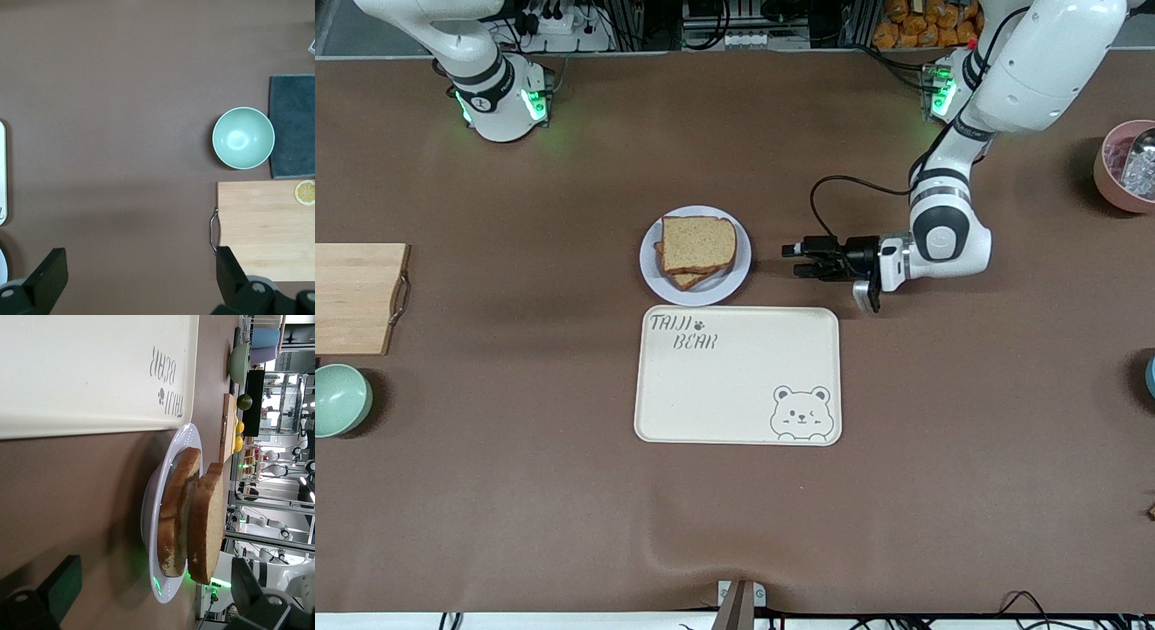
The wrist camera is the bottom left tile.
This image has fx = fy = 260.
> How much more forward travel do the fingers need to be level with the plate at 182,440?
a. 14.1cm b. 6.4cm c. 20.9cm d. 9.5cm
a. 14.1cm
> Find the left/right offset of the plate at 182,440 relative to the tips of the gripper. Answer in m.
0.020m right.
